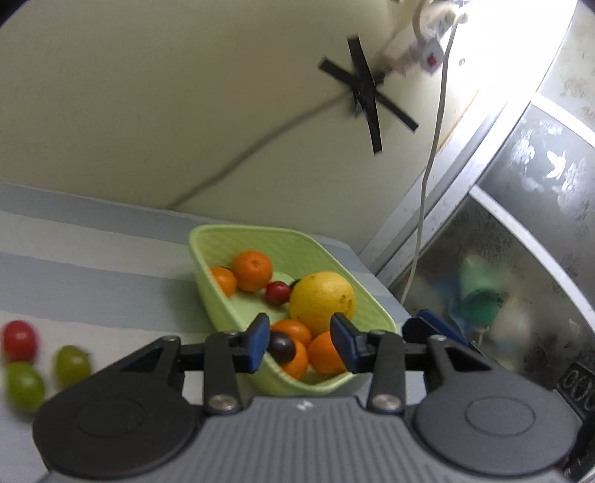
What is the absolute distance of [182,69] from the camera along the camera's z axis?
0.226 metres

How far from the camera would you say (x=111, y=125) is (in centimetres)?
22.6

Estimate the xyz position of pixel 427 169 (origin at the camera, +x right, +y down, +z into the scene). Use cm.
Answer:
(16.7, -11.7, 33.6)

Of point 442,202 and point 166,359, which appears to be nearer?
point 166,359

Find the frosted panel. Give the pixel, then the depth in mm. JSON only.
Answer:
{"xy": [521, 260], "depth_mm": 423}

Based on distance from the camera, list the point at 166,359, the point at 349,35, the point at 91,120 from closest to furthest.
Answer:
the point at 166,359 → the point at 91,120 → the point at 349,35

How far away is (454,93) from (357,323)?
47.5 cm

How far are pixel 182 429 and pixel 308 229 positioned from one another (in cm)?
46.4

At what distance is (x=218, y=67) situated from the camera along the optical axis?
0.245 meters

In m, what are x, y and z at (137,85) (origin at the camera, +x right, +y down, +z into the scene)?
(-0.176, -0.180, 0.213)

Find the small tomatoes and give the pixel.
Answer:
[22, 364]

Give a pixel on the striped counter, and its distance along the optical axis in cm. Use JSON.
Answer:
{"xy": [93, 268], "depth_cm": 19.2}

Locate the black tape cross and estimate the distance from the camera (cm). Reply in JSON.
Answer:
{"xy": [366, 93], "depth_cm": 34.1}

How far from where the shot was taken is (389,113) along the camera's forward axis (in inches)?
15.56

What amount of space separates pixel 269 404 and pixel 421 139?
54.4 cm

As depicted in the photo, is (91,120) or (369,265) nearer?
(91,120)

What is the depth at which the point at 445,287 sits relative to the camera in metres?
0.549

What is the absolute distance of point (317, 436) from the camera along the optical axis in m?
0.047

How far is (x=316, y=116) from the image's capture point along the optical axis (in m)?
0.348

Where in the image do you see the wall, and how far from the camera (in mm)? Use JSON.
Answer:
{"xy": [494, 74], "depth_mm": 411}

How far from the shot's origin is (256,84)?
28.0 centimetres

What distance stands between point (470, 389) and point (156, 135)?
1.128 ft
